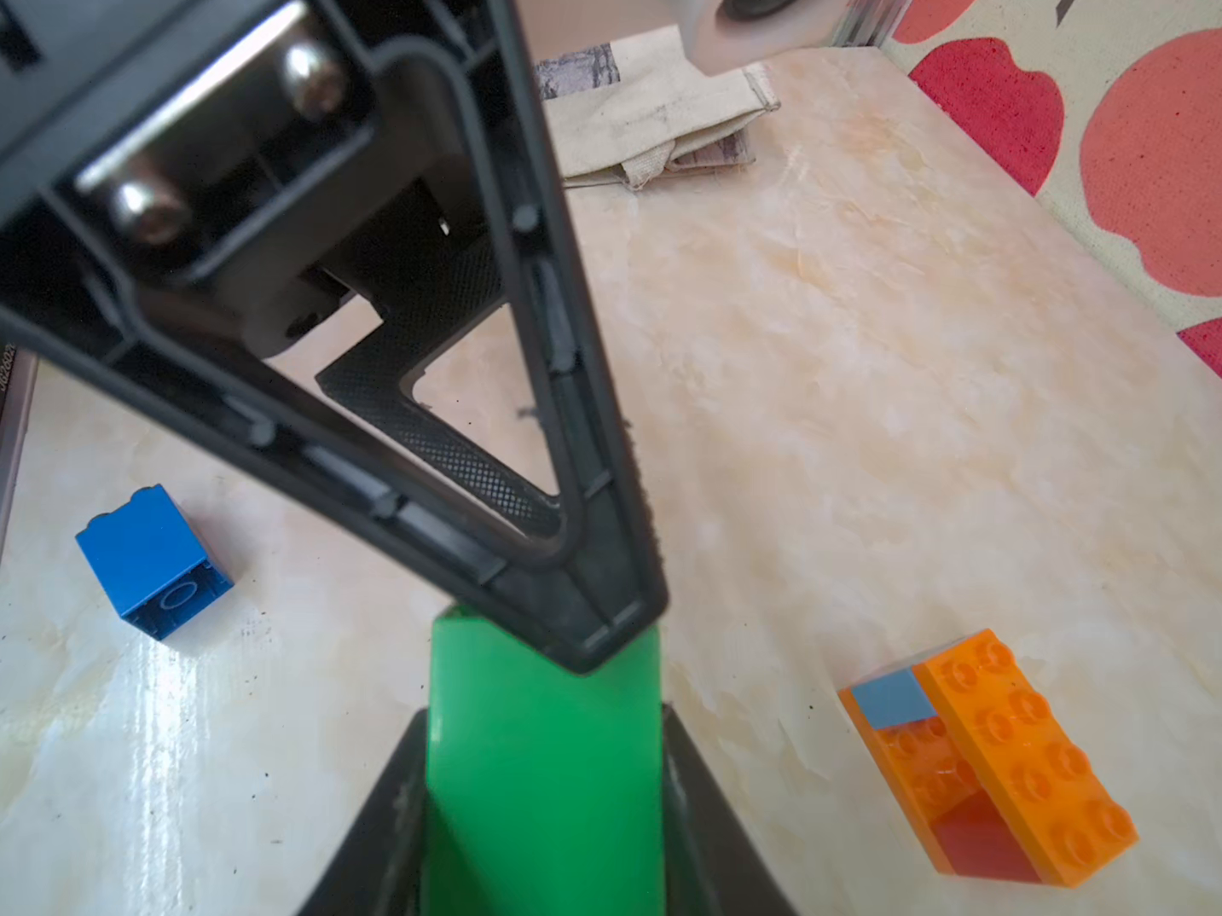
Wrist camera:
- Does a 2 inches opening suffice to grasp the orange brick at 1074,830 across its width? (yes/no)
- yes
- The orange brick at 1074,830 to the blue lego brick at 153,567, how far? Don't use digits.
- twelve inches
